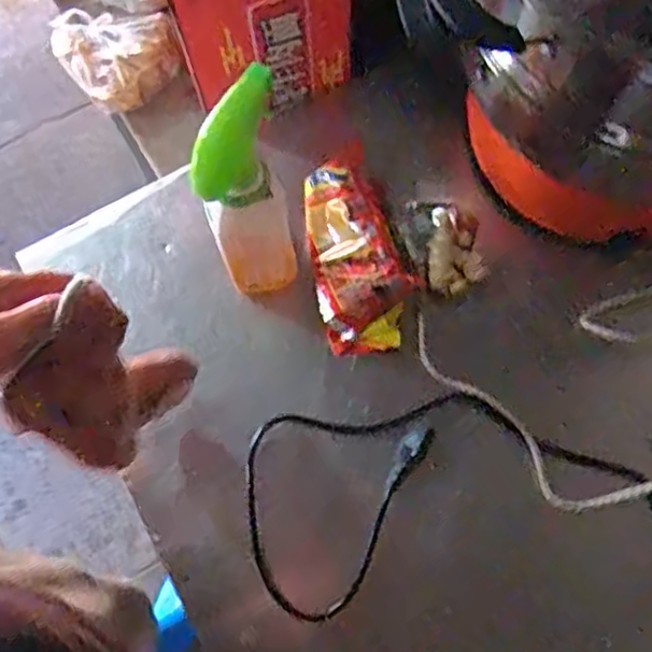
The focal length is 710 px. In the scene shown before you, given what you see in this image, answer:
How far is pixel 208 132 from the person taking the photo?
494 millimetres

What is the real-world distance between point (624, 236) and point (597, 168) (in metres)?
0.074

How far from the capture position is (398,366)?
0.652 meters

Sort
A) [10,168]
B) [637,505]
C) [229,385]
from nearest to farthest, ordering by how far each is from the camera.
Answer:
[637,505] → [229,385] → [10,168]

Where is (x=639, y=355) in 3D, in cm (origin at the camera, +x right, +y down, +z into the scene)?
(29.0, 2.7, 65.8)

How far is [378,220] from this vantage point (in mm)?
655

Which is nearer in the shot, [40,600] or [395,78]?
[40,600]

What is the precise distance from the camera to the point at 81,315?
0.429m

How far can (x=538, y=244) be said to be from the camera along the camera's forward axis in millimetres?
723

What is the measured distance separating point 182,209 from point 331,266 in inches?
6.35

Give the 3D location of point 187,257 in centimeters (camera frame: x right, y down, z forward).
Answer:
(-13.6, -6.7, 70.5)

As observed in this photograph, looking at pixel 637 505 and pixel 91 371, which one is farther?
pixel 637 505

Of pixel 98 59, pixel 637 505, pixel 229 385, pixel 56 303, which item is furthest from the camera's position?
pixel 98 59

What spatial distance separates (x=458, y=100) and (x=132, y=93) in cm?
44.8

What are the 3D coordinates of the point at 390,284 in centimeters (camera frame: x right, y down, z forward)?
(5.7, -3.7, 63.6)

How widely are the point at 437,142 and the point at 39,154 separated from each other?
1176 mm

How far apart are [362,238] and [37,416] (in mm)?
326

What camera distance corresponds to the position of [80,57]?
38.10 inches

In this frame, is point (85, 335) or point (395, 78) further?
point (395, 78)

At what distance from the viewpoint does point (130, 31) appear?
3.144ft

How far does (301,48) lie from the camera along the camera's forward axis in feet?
2.309

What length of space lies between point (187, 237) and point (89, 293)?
283 millimetres

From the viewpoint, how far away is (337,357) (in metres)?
0.658
